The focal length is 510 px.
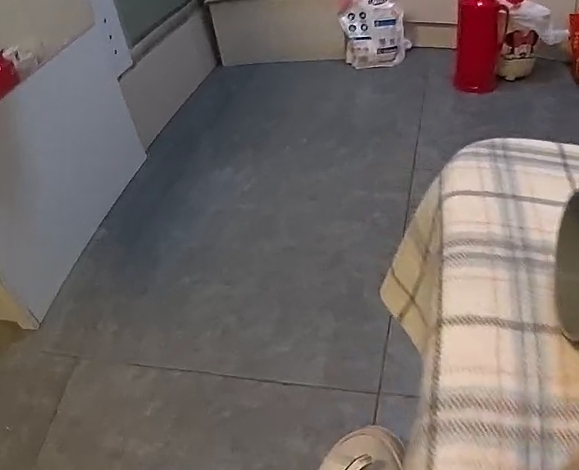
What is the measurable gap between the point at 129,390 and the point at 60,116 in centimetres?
65.2

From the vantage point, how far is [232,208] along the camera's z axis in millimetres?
1191

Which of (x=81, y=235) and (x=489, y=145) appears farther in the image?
(x=81, y=235)

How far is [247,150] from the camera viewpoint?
1.374m

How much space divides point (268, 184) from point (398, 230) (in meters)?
0.358

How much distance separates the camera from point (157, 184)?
1.337 meters

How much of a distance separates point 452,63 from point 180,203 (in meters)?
1.015

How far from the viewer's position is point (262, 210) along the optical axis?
1.168 m

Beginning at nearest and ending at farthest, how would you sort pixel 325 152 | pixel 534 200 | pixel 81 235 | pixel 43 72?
pixel 534 200, pixel 43 72, pixel 81 235, pixel 325 152

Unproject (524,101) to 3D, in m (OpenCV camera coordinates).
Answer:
(0.683, -0.434, 1.380)

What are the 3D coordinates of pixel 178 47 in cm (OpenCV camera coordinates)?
(-38.8, -64.0, 160.7)

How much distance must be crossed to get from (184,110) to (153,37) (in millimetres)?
277

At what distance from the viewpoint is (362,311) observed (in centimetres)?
90.2

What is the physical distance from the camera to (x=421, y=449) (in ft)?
0.643

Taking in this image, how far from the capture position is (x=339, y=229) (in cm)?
107.3

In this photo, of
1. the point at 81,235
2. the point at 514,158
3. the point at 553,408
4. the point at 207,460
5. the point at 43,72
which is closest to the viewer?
the point at 553,408

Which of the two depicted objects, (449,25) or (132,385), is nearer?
(132,385)

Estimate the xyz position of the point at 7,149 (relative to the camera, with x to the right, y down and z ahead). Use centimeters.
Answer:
(-59.4, -20.5, 93.9)

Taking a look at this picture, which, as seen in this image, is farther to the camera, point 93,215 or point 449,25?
point 449,25

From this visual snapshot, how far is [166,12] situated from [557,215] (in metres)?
1.586

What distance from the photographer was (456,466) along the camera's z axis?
7.20 inches

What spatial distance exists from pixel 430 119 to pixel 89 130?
89.9 centimetres

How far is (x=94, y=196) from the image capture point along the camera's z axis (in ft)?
4.050
